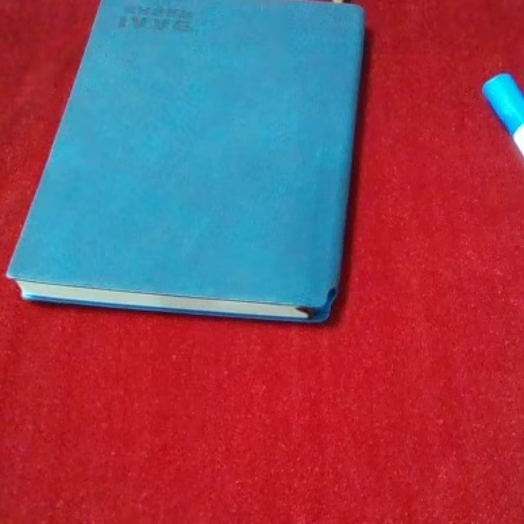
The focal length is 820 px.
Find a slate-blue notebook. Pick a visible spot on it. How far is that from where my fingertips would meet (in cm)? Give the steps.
Where the fingertips would meet: at (319, 518), depth: about 12.4 cm
Slate-blue notebook: at (191, 195), depth: about 40.1 cm
Forward = object depth - fingertip depth = 40.1 - 12.4 = 27.7 cm
Right of the fingertips: about -5.5 cm
Down from the fingertips: about -9.1 cm
Distance = sqrt(forward^2 + right^2 + down^2) = sqrt(27.7^2 + (-5.5)^2 + (-9.1)^2) = 29.7 cm
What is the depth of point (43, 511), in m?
0.11
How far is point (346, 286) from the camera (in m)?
0.39
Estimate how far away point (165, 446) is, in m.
0.35
